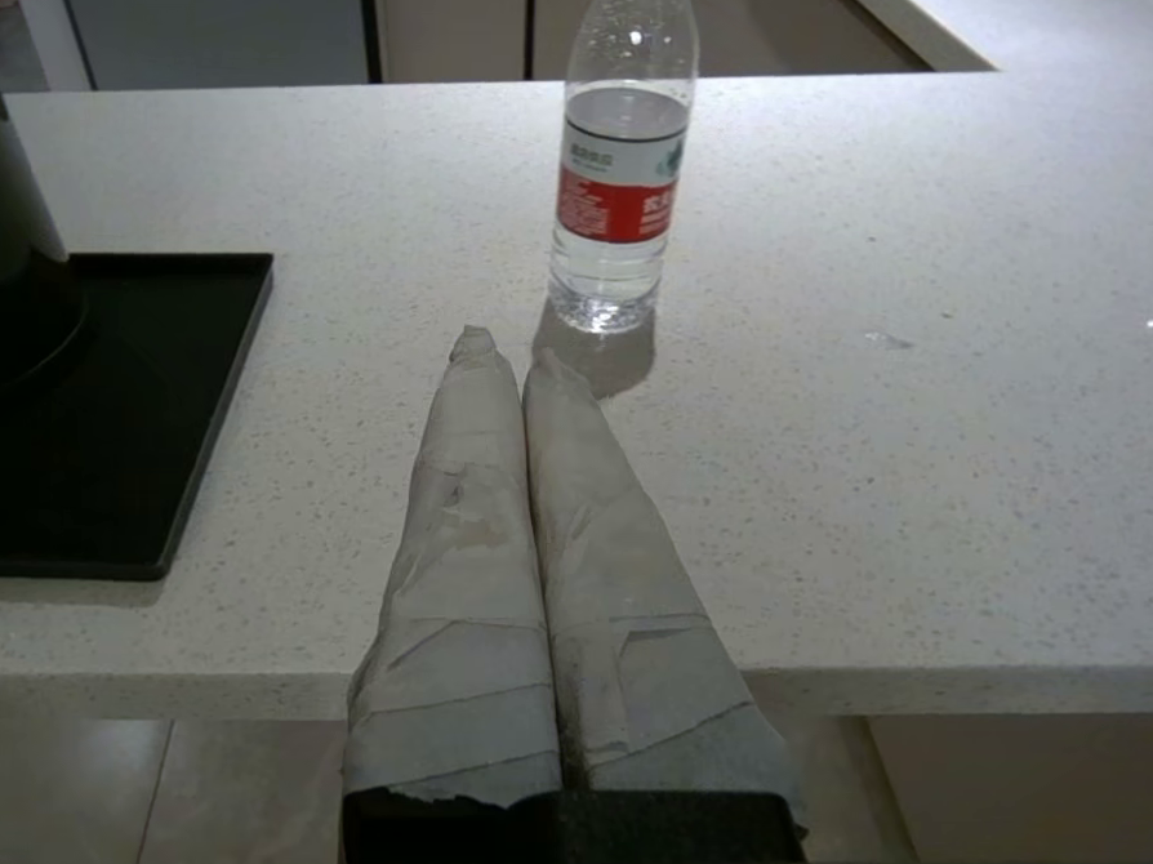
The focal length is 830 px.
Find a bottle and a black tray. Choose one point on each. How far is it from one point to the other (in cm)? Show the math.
Bottle: at (630, 89), depth ≈ 38.2 cm
Black tray: at (74, 512), depth ≈ 37.4 cm
Difference across the image ≈ 32.1 cm
Depth difference = 38.2 - 37.4 = 0.8 cm
Total distance = √(difference across the image² + depth difference²) = √(32.1² + 0.8²) = 32.1 cm
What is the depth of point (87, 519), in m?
0.371
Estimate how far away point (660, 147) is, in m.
0.395
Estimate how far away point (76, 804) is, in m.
1.021
